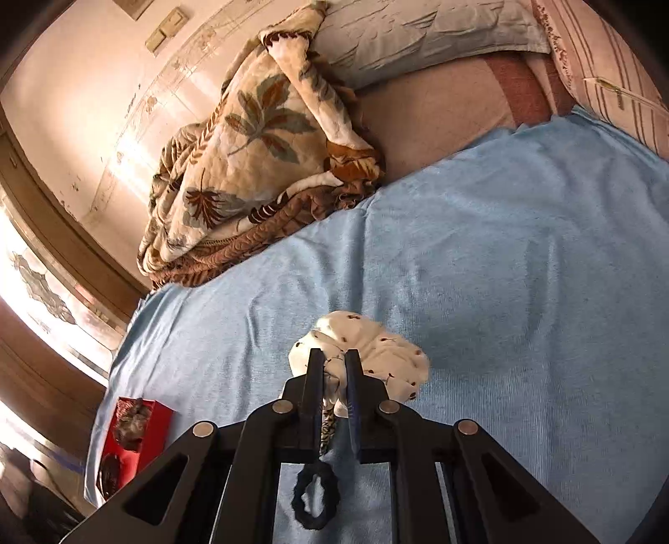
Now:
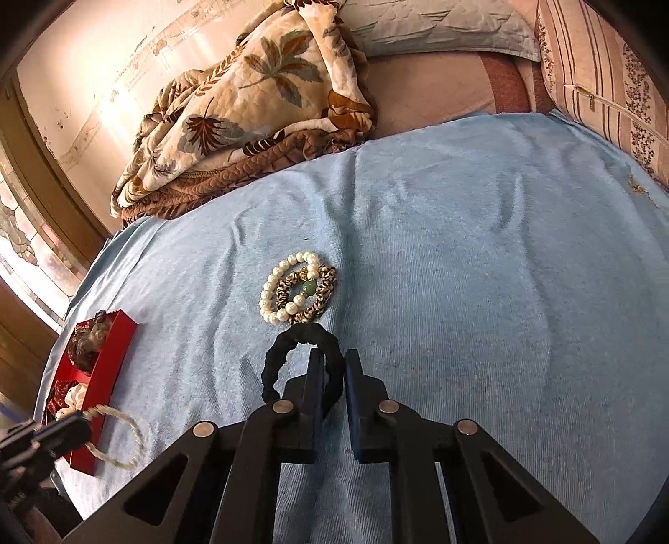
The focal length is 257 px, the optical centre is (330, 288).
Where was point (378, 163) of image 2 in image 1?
[389, 232]
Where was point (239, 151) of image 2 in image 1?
[246, 219]
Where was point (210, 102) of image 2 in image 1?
[203, 174]
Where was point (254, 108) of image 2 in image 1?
[248, 176]
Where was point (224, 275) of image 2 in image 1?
[243, 380]
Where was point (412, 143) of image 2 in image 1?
[426, 194]
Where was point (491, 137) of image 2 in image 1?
[515, 172]
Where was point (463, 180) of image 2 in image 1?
[486, 261]
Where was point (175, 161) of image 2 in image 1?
[185, 235]
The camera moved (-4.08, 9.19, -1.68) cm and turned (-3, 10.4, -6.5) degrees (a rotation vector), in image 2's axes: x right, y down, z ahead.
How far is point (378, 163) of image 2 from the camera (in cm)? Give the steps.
Match in image 1: (389, 232)
Lens distortion: too large to triangulate
Depth ~ 31.0 cm
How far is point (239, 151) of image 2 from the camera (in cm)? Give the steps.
Match in image 1: (246, 219)
Lens distortion: too large to triangulate
Depth ~ 41.1 cm
